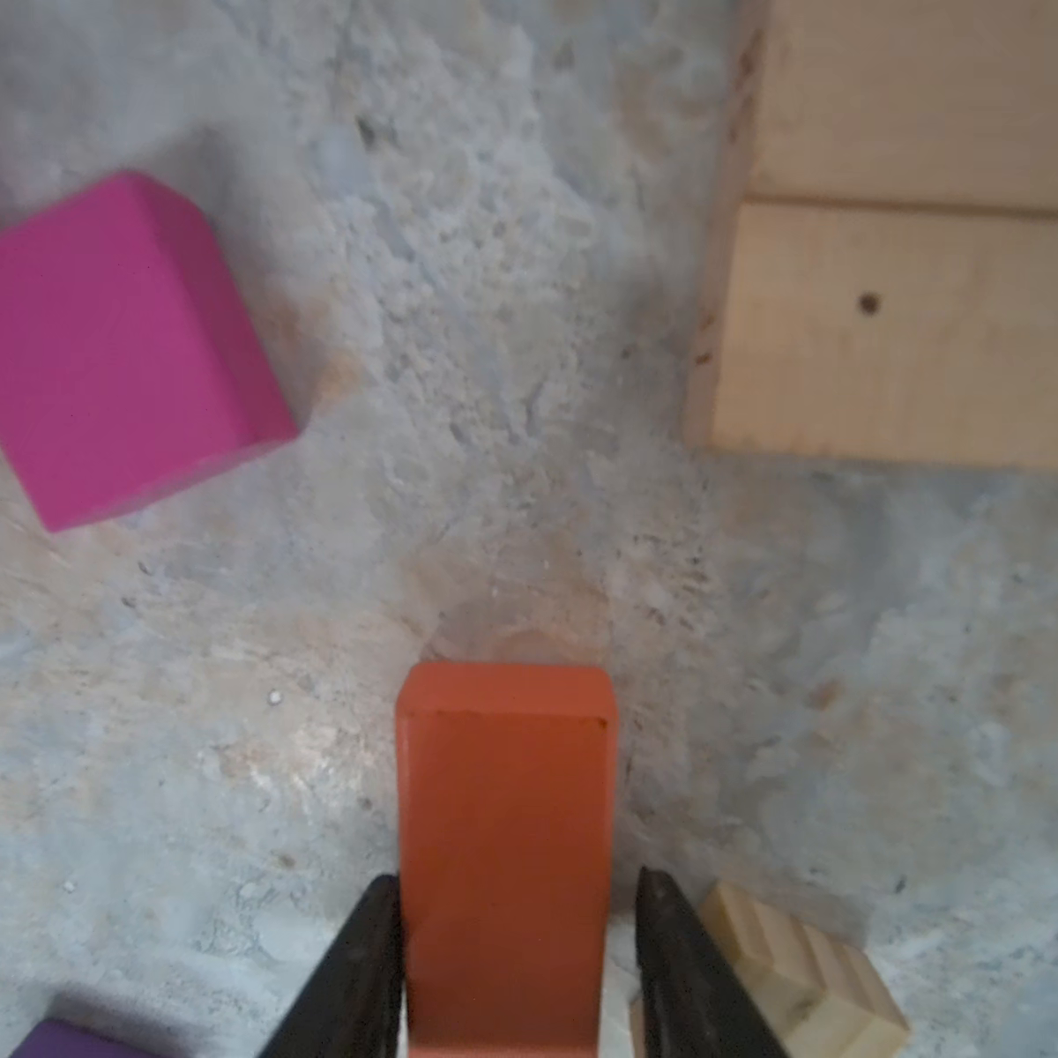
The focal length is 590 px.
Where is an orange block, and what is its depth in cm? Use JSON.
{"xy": [506, 733], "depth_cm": 7.8}
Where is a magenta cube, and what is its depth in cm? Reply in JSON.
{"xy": [88, 314], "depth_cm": 6.7}
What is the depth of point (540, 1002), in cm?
8.7
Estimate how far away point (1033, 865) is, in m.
0.10
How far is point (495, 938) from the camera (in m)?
0.09
